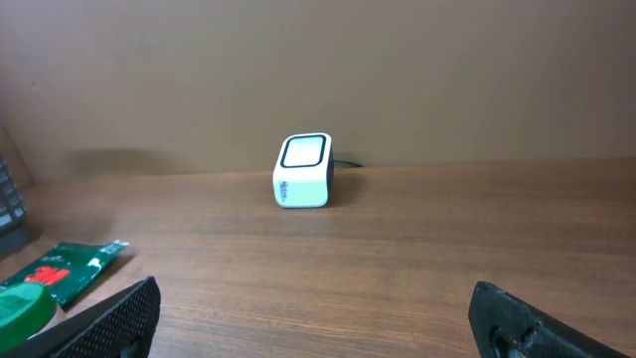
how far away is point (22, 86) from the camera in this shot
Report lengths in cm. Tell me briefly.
Approximately 77.1 centimetres.
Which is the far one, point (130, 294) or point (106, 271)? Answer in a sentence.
Point (106, 271) is the more distant one.
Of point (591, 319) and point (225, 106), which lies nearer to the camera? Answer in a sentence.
Point (591, 319) is closest.
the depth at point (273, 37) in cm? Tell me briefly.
57.8 centimetres.
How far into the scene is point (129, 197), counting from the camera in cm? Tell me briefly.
69.1 centimetres from the camera.
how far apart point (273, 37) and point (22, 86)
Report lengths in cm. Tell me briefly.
Looks like 66.2 centimetres.
